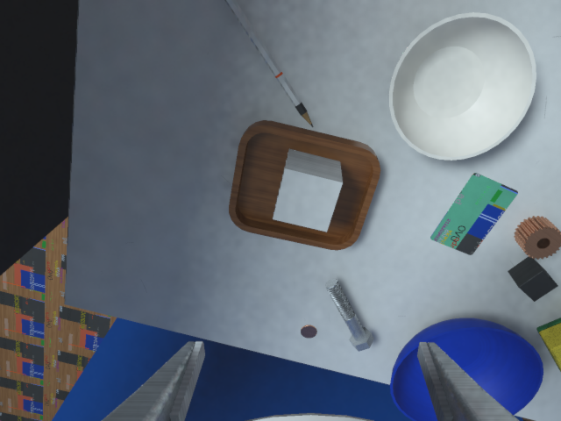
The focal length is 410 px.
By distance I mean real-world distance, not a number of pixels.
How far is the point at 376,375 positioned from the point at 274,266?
219 mm

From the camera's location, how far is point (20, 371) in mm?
1621

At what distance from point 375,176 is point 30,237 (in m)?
0.491

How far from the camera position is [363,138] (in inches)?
15.38

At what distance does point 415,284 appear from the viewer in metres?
0.465

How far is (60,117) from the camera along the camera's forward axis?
58.0 centimetres

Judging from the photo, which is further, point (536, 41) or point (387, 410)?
point (387, 410)

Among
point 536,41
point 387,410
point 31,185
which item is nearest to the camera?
point 536,41

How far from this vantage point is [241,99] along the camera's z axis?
385 millimetres

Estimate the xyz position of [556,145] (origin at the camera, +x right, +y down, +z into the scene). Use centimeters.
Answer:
(26.6, -6.3, 37.6)

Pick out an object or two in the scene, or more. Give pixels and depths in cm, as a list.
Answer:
- card [473, 214]: 41.6 cm
- gear [538, 237]: 39.7 cm
- coin [308, 331]: 51.0 cm
- bowl [462, 86]: 35.6 cm
- bolt [344, 307]: 46.5 cm
- tray [266, 174]: 41.4 cm

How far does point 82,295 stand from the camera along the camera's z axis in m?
0.514

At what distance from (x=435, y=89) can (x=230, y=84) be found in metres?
0.187

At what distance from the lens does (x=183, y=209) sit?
1.461ft

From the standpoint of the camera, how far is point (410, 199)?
0.416 meters

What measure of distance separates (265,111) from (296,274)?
190mm

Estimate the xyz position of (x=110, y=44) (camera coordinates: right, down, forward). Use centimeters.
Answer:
(-15.0, -14.7, 37.3)
